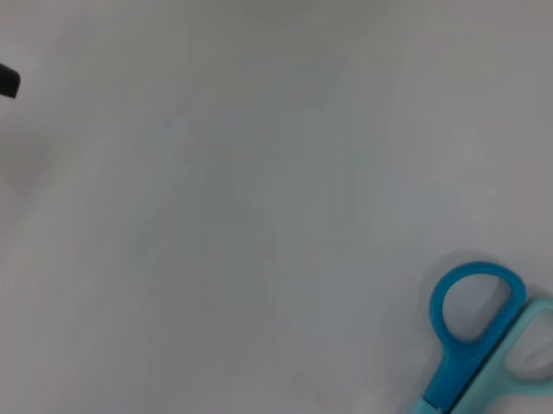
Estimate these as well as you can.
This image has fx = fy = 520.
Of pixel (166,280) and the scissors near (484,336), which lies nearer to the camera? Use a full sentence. Of pixel (166,280) and the scissors near (484,336), the lower depth value goes to the scissors near (484,336).
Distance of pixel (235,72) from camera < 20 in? yes
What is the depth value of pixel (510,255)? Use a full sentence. Relative to the camera, pixel (510,255) sits at a depth of 7.4 in.
